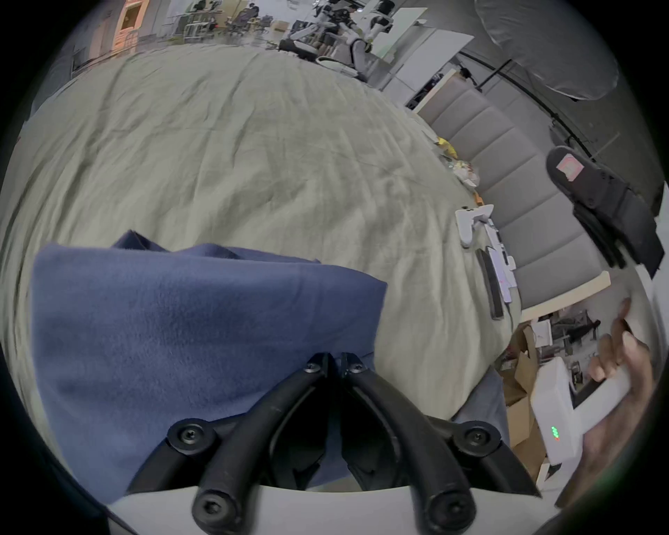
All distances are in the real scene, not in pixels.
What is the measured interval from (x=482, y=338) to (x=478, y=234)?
0.29 meters

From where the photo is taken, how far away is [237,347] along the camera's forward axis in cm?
9.2

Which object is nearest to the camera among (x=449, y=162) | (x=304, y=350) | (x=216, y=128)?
(x=304, y=350)

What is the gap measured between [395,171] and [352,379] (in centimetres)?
32.5

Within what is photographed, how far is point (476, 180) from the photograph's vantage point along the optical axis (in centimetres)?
51.9

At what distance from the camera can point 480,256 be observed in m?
0.36

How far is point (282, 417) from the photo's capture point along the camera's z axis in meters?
0.06

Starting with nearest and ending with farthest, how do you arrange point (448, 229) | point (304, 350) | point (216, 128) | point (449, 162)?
1. point (304, 350)
2. point (216, 128)
3. point (448, 229)
4. point (449, 162)

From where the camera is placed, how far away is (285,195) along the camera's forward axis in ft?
0.55

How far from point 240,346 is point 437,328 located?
0.678 feet

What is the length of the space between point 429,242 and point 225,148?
0.922ft

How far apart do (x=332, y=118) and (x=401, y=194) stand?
0.18m

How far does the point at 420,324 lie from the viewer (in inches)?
7.67

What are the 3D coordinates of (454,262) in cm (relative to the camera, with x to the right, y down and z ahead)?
(19.3, -1.0, 28.3)

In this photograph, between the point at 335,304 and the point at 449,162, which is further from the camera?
the point at 449,162

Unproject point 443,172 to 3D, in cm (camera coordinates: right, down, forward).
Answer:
(30.3, -27.0, 46.2)

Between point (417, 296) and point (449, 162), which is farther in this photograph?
point (449, 162)

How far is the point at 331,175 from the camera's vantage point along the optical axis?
8.33 inches

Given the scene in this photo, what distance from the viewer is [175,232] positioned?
4.30 inches

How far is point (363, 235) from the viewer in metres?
0.20

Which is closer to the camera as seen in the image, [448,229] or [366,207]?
[366,207]

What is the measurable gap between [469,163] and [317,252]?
2.414 feet

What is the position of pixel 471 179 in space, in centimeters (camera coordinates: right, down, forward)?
(45.0, -29.4, 51.3)
